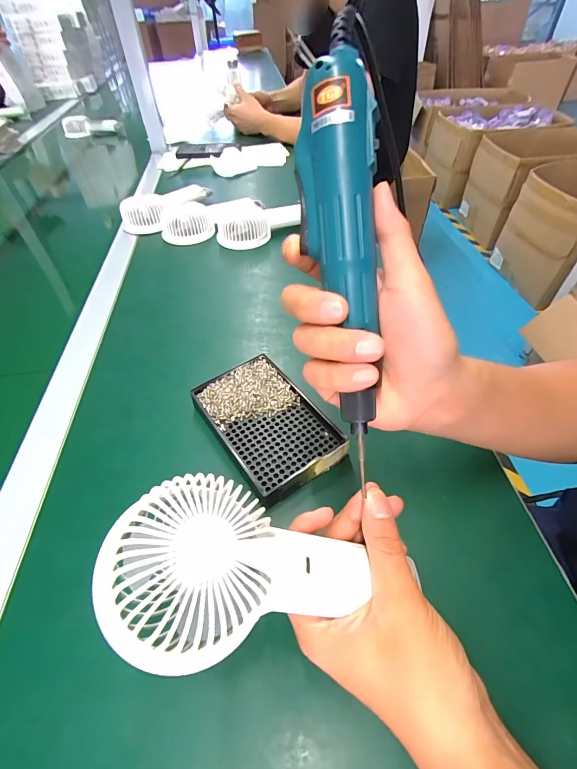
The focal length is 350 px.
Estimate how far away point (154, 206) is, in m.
0.62
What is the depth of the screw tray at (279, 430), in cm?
33.3
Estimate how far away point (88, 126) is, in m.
1.04
